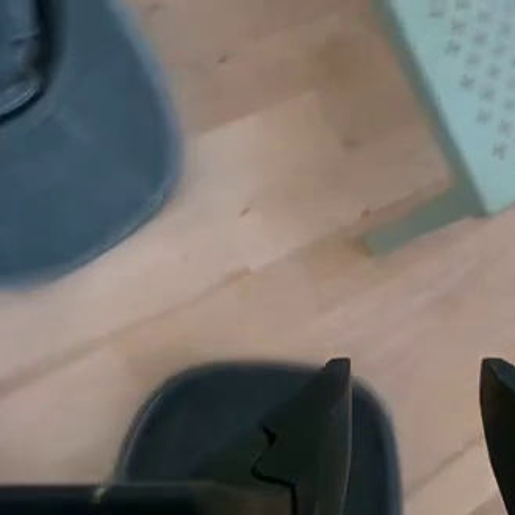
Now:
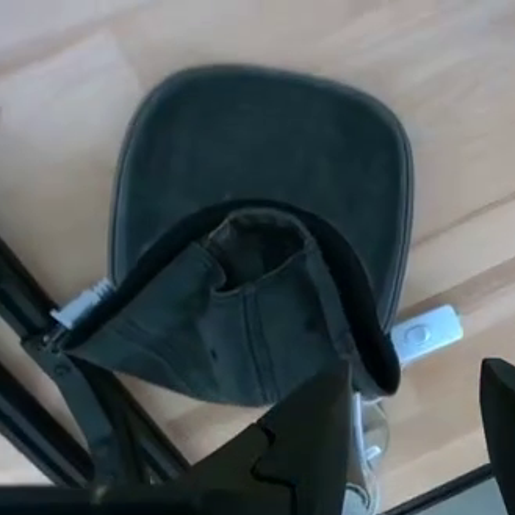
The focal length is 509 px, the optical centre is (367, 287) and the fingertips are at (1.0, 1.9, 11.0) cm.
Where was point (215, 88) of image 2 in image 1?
[210, 384]
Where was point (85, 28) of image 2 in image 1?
[92, 346]
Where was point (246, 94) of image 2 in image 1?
[236, 386]
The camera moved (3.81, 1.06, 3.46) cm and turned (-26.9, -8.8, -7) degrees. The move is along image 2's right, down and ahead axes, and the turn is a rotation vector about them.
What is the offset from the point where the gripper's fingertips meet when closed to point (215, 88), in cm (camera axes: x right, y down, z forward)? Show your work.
In image 1: (210, 384)
Lens distortion: small
Corrected for the turn = (210, 384) rotated by (26.9, 8.8, 7) degrees = (295, 126)
Disparity in x = 295 - 215 = 80 px
Pixels from centre = 295 - 367 = -72 px
Depth = (focal length * move right - pixels from centre * move ahead) / disparity = (509 * 3.81 - (-72) * 3.46) / 80 = (1939.29 - (-249.12)) / 80 = 2188.41 / 80 = 27.4 cm
Right of the camera = (x - centre x) * depth / focal length = (215 - 367) * 27.4 / 509 = -8.2 cm
Down from the camera = (y - centre y) * depth / focal length = (88 - 287) * 27.4 / 509 = -10.7 cm
From the fingertips = (right, down, depth) - fingertips = (-8.2, -10.7, 27.4) - (1.0, 1.9, 11.0) = (-9.2, -12.6, 16.4) cm
If I closed now, would that point be between the fingertips? no
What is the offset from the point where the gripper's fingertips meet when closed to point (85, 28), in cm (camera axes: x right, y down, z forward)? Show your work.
In image 1: (92, 346)
Lens distortion: small
Corrected for the turn = (92, 346) rotated by (26.9, 8.8, 7) degrees = (181, 73)
Disparity in x = 181 - 85 = 96 px
Pixels from centre = 181 - 367 = -186 px
Depth = (focal length * move right - pixels from centre * move ahead) / disparity = (509 * 3.81 - (-186) * 3.46) / 96 = (1939.29 - (-643.56)) / 96 = 2582.85 / 96 = 26.9 cm
Right of the camera: about -15.1 cm
Down from the camera: about -13.8 cm
From the fingertips = (right, down, depth) - fingertips = (-15.1, -13.8, 26.9) - (1.0, 1.9, 11.0) = (-16.1, -15.7, 15.9) cm
If I closed now, would that point be between the fingertips? no
